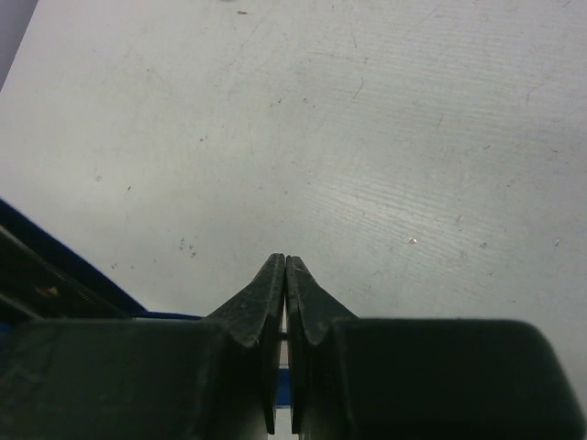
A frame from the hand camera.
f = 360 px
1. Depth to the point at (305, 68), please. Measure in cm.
About 30.5cm.
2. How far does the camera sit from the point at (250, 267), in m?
About 0.293m.
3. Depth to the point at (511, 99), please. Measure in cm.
About 23.2cm.
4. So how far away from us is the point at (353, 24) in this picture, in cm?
About 29.3cm.
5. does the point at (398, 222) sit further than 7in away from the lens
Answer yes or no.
Yes.
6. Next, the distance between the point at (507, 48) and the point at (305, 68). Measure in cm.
About 14.9cm.
